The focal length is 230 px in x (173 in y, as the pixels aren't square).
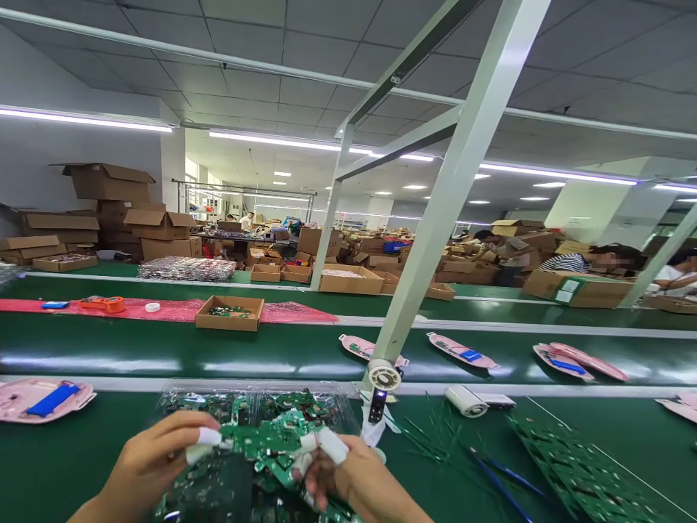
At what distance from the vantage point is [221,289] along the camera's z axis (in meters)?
1.19

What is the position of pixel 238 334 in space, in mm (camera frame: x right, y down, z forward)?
(-372, 332, 709)

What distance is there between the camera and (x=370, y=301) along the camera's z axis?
148.9 centimetres

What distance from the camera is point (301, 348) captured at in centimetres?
70.9

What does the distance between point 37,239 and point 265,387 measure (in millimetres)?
1778

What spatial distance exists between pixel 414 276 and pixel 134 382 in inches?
26.00

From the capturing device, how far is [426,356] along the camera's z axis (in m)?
0.85

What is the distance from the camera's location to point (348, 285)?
1.34 m

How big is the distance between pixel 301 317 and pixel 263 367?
1.060 feet

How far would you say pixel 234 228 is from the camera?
133.06 inches

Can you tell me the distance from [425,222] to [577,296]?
203.2cm

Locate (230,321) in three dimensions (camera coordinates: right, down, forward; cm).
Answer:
(-39.3, 27.2, 69.8)

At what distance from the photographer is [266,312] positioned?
2.861ft

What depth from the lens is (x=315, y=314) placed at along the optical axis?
92.5 cm

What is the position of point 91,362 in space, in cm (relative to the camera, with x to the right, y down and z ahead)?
(-65.0, 34.8, 43.0)

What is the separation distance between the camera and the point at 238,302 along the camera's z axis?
0.86 m
